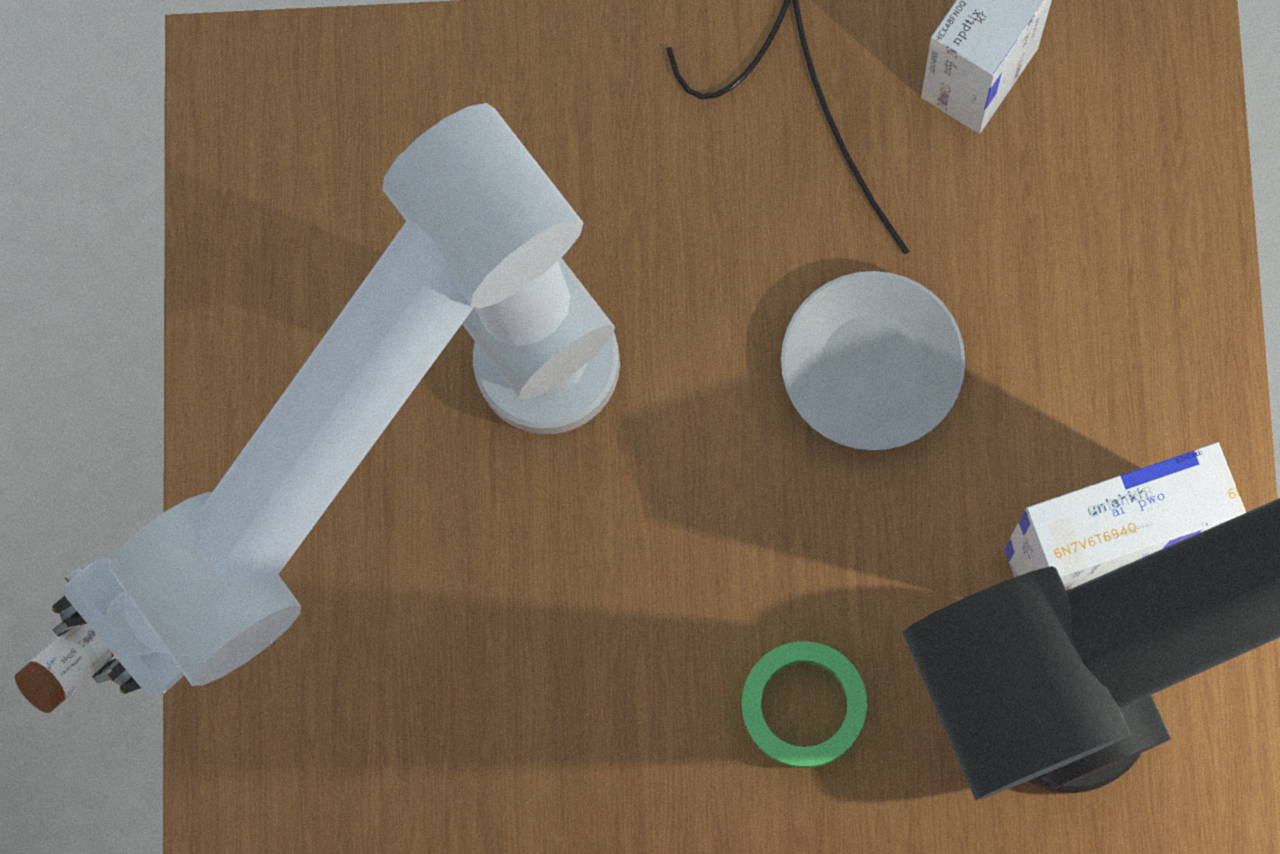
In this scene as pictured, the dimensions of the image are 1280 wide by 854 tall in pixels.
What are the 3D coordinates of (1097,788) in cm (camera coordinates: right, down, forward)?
(39.9, 31.5, 236.3)

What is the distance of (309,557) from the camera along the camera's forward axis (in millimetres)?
2446

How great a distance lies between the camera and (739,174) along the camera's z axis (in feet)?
8.190

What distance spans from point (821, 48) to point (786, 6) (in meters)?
0.051

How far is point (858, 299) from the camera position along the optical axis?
96.69 inches

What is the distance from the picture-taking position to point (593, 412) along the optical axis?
243.8 centimetres

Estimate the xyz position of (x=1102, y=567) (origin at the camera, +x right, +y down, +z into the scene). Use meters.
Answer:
(0.380, 0.116, 2.227)

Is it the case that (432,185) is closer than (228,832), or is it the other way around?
(432,185)

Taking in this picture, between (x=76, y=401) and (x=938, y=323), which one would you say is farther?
(x=76, y=401)

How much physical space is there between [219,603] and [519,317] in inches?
13.15

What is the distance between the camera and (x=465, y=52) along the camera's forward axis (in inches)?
99.73

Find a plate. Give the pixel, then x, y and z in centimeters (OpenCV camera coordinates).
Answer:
(873, 360), at (21.1, -6.0, 245.2)

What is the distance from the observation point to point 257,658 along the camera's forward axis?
243.0 centimetres

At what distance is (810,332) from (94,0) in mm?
1461

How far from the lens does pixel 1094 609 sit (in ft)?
5.563

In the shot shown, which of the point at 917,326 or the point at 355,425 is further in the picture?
the point at 917,326

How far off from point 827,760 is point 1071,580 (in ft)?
0.919

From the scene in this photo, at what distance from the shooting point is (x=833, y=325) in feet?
8.064
